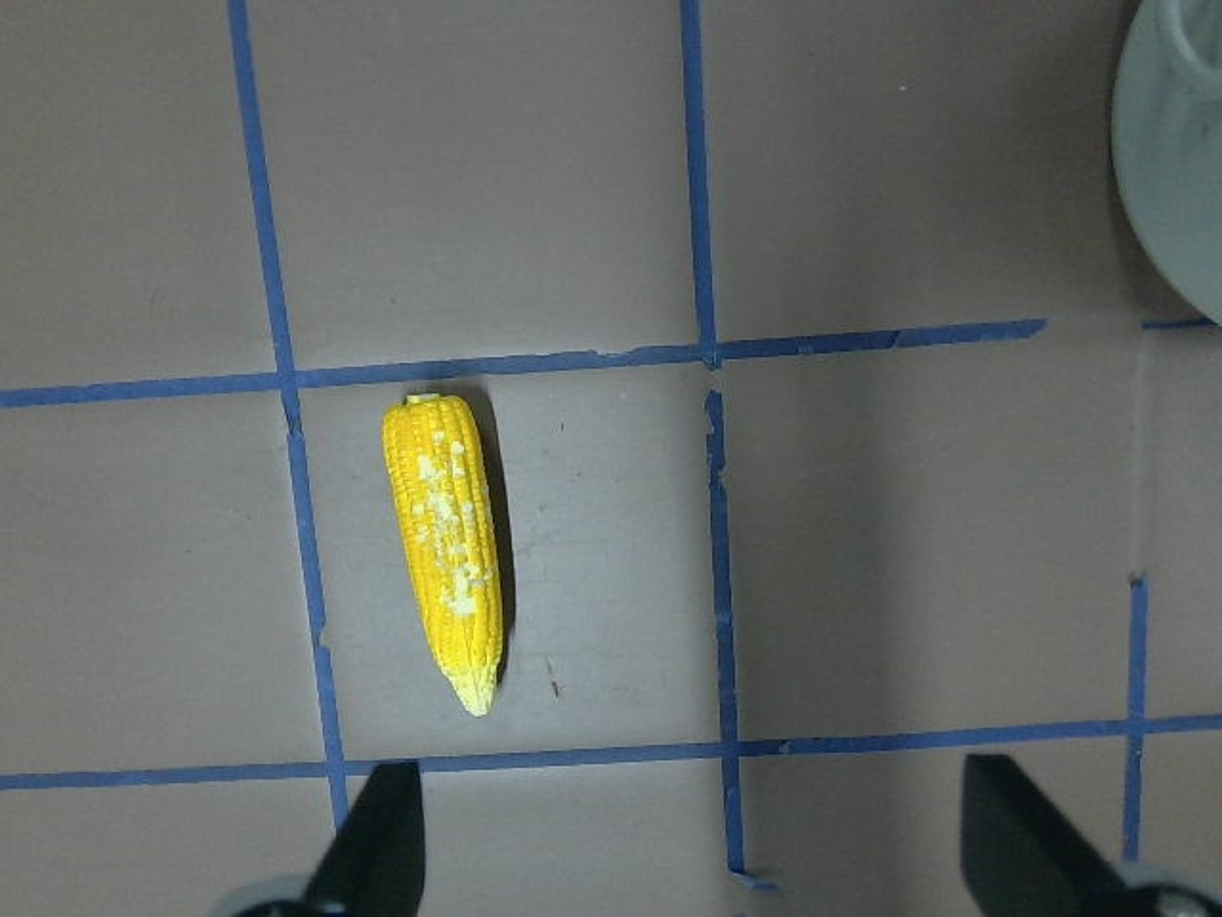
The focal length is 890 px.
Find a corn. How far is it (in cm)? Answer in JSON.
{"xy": [430, 438], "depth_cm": 45.7}
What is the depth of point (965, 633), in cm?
51.8
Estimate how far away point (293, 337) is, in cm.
49.3
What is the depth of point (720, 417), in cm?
49.6
